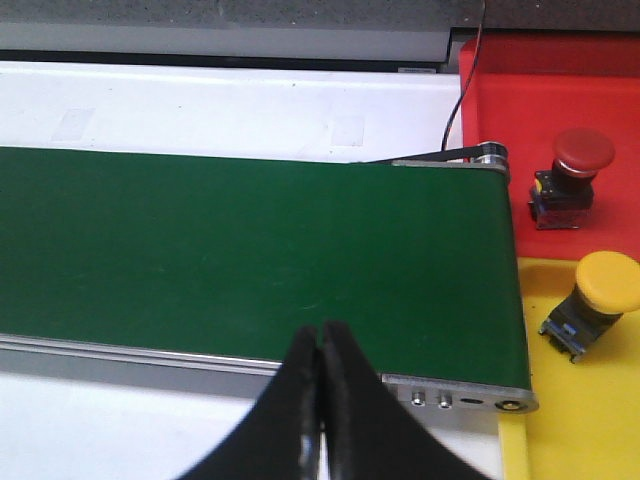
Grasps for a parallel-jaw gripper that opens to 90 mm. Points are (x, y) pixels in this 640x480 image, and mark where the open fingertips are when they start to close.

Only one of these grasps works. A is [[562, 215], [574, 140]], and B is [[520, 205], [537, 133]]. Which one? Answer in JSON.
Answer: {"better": "A", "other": "slips"}

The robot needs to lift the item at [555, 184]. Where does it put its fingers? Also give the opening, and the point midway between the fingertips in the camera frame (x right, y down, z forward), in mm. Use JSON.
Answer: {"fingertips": [[529, 177], [612, 174]], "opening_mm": 57, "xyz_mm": [182, -38, 355]}

